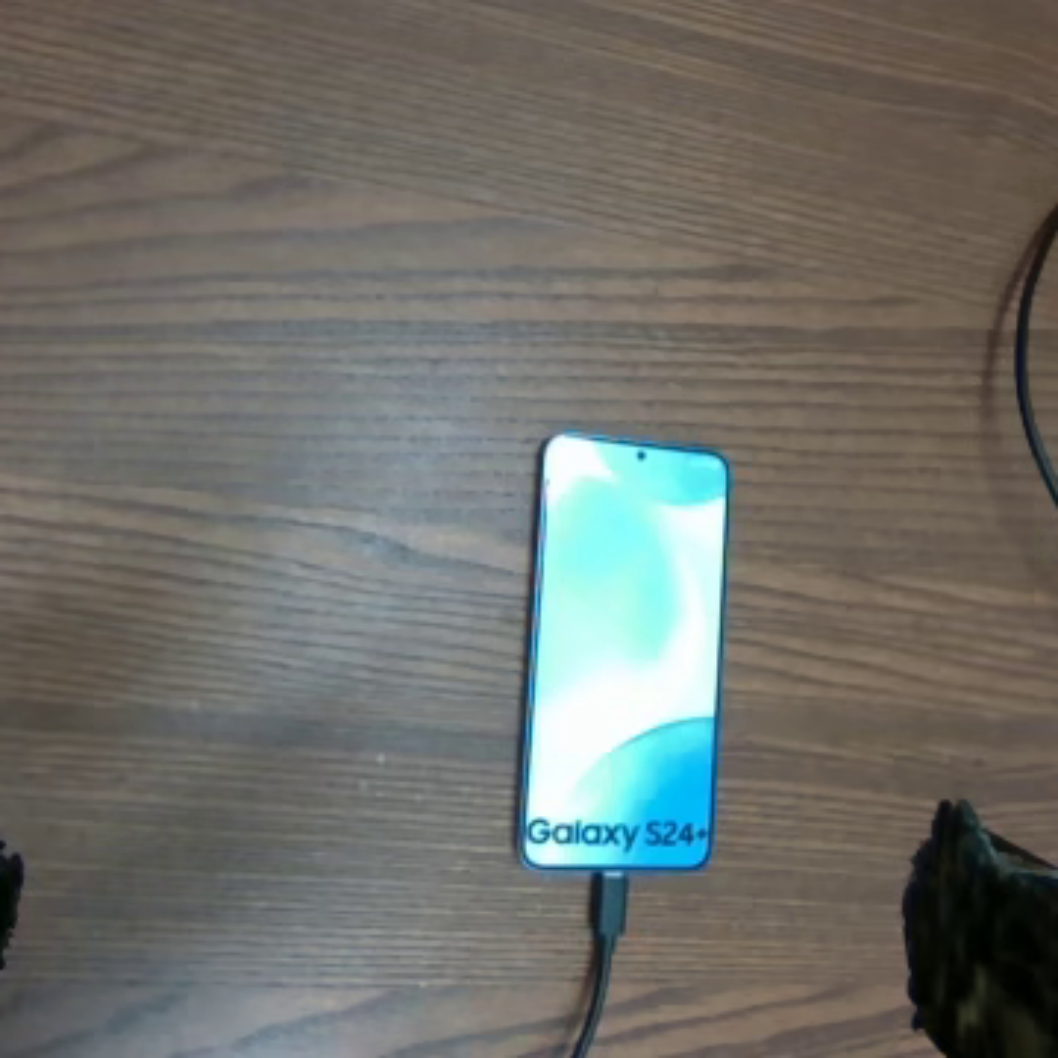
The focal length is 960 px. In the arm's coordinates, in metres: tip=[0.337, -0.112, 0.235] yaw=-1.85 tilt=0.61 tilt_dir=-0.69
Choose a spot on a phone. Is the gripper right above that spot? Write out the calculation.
Phone: at (618, 797)
Going straight down, the gripper lands at: (278, 692)
Offset right in the picture ≈ 0.122 m
Offset up in the picture ≈ -0.038 m
Picture right, in the arm's axes = (cos(yaw), sin(yaw)) = (cos(-1.85), sin(-1.85)) = (-0.276, -0.961)
Picture up, in the arm's axes = (-sin(yaw), cos(yaw)) = (0.961, -0.276)
Move = offset right × picture right + offset up × picture up = 0.122 × (-0.276, -0.961) + (-0.038) × (0.961, -0.276) = (-0.070, -0.107) m
Goal = tip + move = (0.337, -0.112) + (-0.070, -0.107) = (0.267, -0.219) m
Distance to move = √((-0.070)² + (-0.107)²) = 0.128 m
Lined up (within 0.02 m)? 0.128 ≥ 0.02, so no
